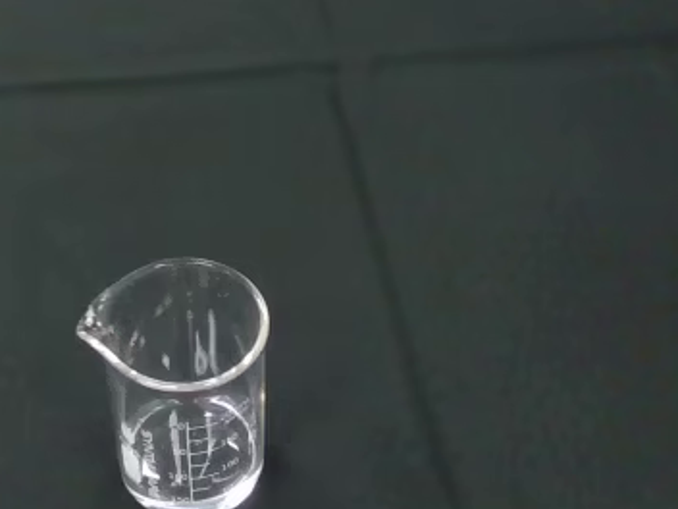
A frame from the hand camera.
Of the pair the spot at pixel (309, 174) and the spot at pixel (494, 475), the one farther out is the spot at pixel (309, 174).
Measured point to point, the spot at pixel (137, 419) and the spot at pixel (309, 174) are 0.232 metres apart.
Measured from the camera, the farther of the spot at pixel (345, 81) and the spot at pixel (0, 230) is the spot at pixel (345, 81).
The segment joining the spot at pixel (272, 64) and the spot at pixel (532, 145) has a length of 0.169 metres.
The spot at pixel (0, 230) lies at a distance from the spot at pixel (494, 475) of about 0.287 metres.
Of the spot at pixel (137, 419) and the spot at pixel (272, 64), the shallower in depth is the spot at pixel (137, 419).
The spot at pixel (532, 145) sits 0.691 metres from the camera.
